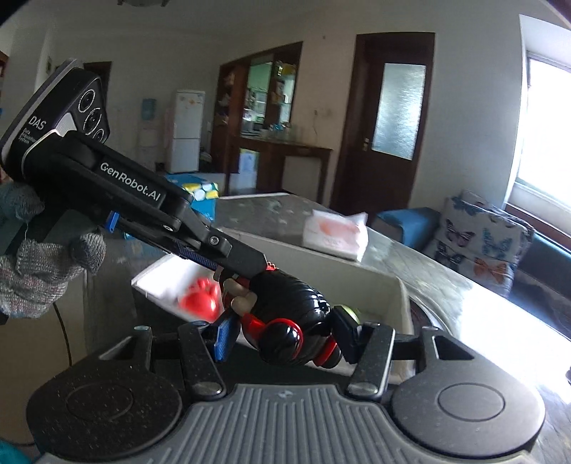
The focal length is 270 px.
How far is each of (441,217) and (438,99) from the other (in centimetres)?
97.6

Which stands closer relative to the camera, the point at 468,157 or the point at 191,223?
the point at 191,223

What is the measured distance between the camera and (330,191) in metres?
2.70

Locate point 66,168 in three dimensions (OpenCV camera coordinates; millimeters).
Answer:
(-103, -37, 89)

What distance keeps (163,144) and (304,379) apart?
4733 millimetres

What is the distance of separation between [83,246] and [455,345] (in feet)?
0.63

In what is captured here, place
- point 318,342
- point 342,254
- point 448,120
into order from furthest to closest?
point 448,120 > point 342,254 > point 318,342

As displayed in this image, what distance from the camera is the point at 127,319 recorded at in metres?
0.29

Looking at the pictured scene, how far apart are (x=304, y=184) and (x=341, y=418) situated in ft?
9.71

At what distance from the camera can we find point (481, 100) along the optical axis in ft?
4.34

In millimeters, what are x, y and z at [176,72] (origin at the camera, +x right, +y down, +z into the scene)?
(-1905, -3021, 3573)

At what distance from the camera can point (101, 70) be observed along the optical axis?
2.82 metres

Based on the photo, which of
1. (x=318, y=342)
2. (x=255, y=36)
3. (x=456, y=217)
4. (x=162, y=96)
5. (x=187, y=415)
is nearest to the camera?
(x=187, y=415)

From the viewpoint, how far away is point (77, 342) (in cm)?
23.0

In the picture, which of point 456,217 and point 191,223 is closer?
point 191,223

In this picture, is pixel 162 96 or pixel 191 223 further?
pixel 162 96

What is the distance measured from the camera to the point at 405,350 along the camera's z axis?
0.08 metres

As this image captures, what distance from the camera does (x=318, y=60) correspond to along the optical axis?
2.43 meters

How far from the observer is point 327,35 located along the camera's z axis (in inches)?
88.56

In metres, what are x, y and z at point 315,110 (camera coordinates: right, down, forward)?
(0.322, -1.495, 2.621)

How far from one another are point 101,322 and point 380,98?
2.80 meters

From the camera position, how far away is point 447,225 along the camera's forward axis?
1.46 metres

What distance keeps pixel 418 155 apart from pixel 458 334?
1920 mm
